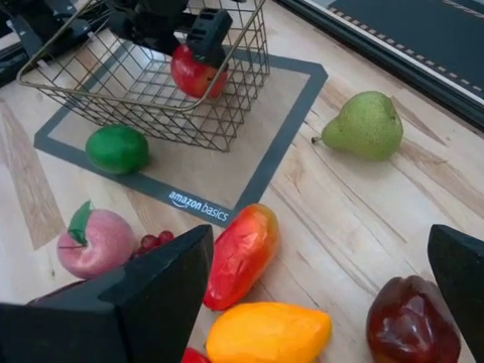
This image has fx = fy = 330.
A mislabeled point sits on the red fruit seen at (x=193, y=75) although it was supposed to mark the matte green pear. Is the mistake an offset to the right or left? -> left
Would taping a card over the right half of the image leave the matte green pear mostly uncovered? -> no
